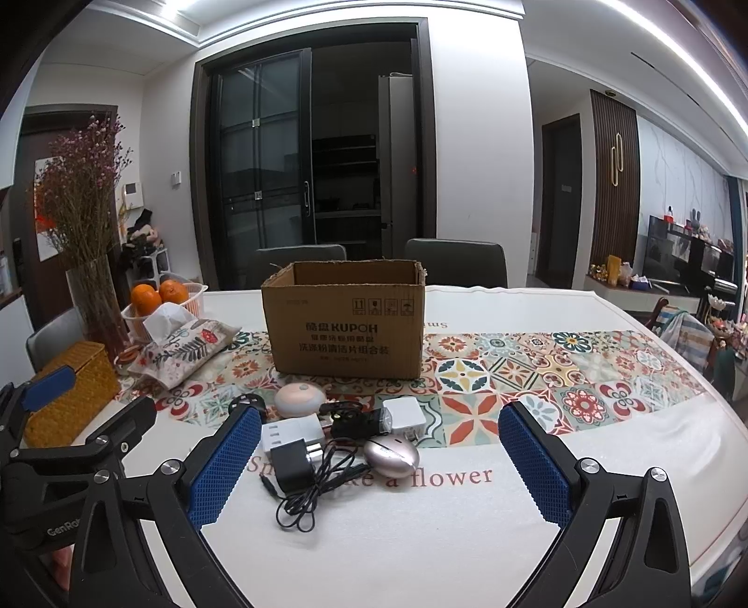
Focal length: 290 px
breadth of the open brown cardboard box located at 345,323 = 22.8 cm.
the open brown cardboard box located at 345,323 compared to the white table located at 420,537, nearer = The white table.
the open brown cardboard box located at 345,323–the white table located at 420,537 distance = 27.9 cm.
